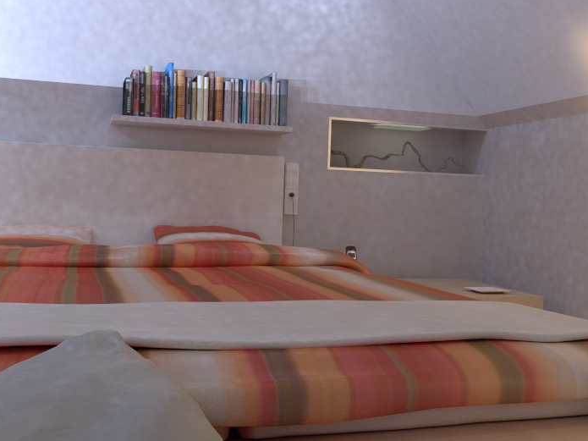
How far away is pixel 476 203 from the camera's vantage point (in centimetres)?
455

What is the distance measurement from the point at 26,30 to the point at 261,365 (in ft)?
10.2

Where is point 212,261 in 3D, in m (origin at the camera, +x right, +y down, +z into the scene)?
(-0.32, 0.16, 2.96)

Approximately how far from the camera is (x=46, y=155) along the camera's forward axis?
3753mm

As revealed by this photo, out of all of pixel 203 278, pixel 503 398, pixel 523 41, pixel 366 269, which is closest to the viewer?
pixel 503 398

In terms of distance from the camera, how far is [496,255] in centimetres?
442

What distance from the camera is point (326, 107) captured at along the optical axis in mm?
4260

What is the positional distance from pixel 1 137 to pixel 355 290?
237 cm

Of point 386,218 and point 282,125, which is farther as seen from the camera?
point 386,218

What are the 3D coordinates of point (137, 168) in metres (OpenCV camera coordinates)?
(-0.80, -0.27, 3.88)

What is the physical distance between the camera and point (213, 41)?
4.07 metres

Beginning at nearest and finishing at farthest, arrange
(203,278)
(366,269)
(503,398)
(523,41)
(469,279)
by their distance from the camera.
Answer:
(503,398), (203,278), (366,269), (523,41), (469,279)

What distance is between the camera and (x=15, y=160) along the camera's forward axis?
3.72 meters

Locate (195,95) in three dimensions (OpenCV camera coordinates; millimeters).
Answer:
(-497, -637, 3854)

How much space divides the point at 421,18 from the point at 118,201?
196 centimetres

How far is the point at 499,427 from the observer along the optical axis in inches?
51.4

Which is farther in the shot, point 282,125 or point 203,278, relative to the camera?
point 282,125

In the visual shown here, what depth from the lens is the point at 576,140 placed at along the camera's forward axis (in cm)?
372

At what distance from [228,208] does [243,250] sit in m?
1.00

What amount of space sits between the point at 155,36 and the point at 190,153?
64 centimetres

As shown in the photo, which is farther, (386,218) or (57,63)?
(386,218)

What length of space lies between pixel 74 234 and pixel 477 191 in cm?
236

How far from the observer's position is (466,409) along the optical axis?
1298mm
